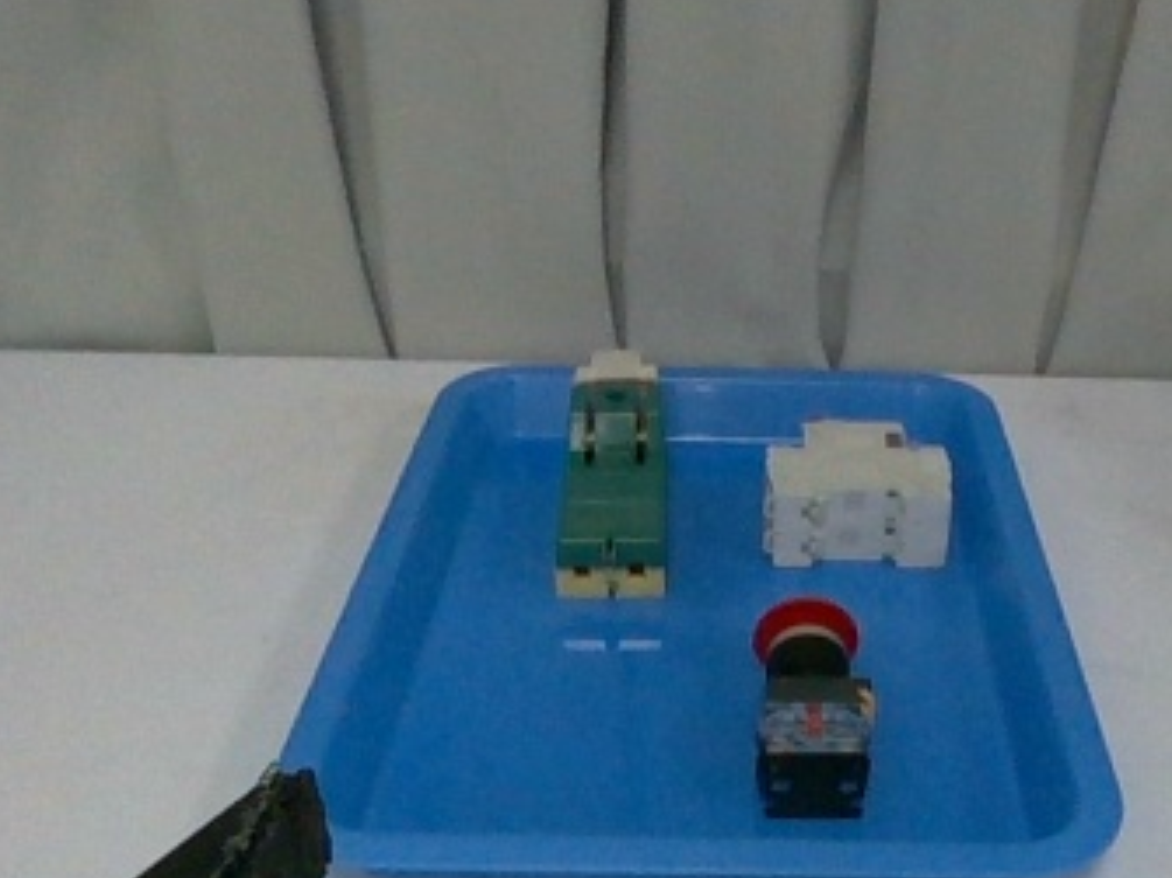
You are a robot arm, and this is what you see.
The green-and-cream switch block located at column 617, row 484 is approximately 4.2 cm in width.
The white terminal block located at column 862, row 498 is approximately 7.5 cm in width.
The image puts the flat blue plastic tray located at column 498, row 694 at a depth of 51.1 cm.
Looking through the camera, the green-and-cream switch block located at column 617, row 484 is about 58.4 cm away.
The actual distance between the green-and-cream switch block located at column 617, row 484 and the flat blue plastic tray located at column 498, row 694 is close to 11.3 cm.
